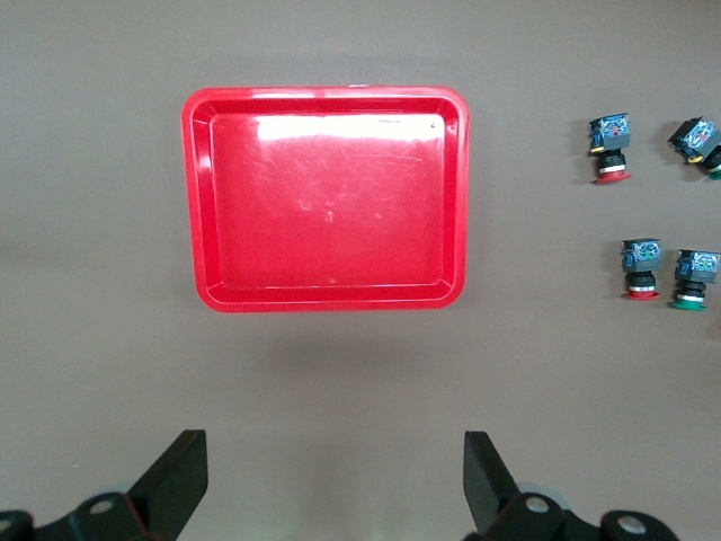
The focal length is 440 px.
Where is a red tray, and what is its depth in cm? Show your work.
Location: (328, 197)
Opposite edges: (188, 201), (468, 196)
Apparent span = √((468 - 188)² + (201 - 196)²) = 280 px
Actual span ≈ 33.1 cm
Depth = focal length · actual span / apparent span = 440 · 33.1 / 280 = 52.0 cm
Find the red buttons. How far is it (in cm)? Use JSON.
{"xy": [611, 148], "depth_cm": 51.8}
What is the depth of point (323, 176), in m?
0.54
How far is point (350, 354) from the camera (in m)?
0.59
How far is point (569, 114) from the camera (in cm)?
53.6
